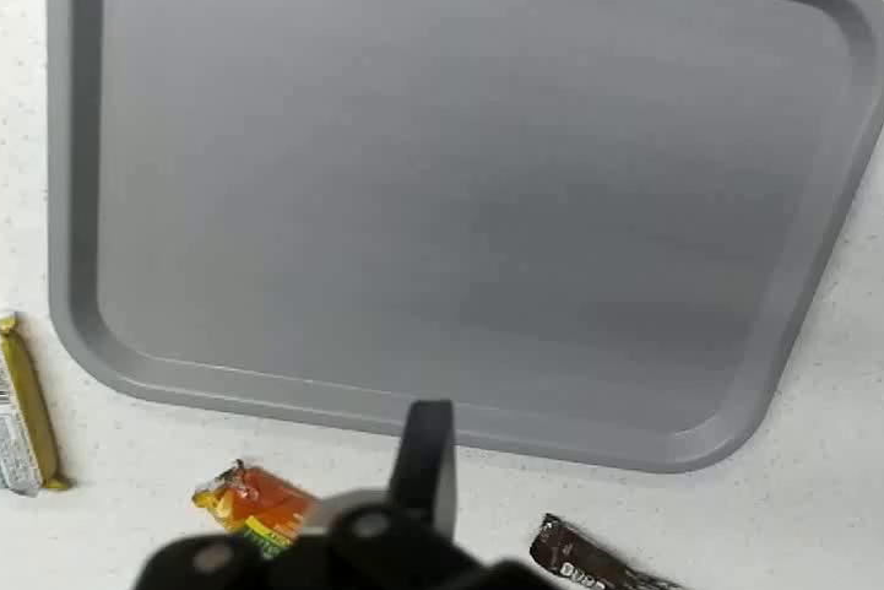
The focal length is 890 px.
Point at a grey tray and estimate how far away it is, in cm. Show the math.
Pixel: (461, 134)
Opposite edges: (50, 106), (843, 218)
Span in the image = sqrt((843 - 50)^2 + (218 - 106)^2) = 801 px
Real span ≈ 41.5 cm
Depth = focal length * real span / span in the image = 890 * 41.5 / 801 = 46.1 cm
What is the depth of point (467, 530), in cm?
59.2
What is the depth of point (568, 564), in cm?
59.0
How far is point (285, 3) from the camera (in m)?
0.434
